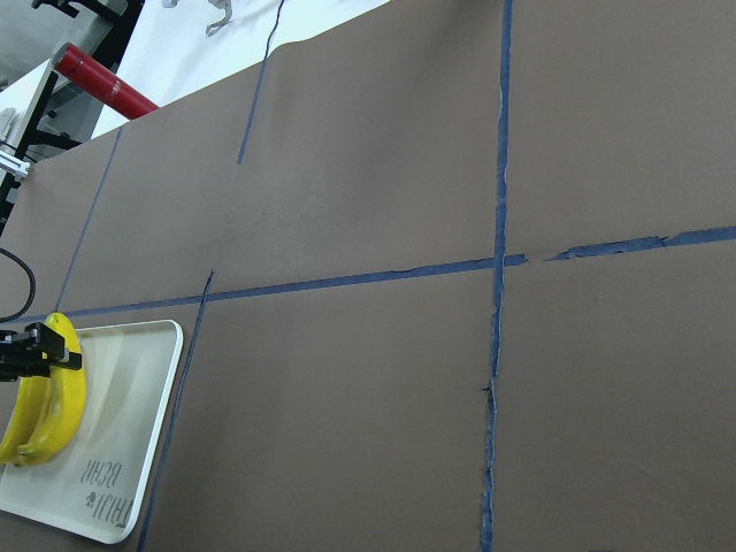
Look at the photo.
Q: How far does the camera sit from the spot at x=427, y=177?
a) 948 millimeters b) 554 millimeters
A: b
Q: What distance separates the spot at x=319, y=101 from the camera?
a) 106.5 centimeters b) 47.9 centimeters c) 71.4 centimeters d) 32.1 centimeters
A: c
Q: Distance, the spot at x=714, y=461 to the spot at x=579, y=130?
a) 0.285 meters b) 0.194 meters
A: a
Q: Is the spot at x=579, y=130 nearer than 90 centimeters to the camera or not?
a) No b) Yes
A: b
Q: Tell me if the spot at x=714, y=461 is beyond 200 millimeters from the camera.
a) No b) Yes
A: b
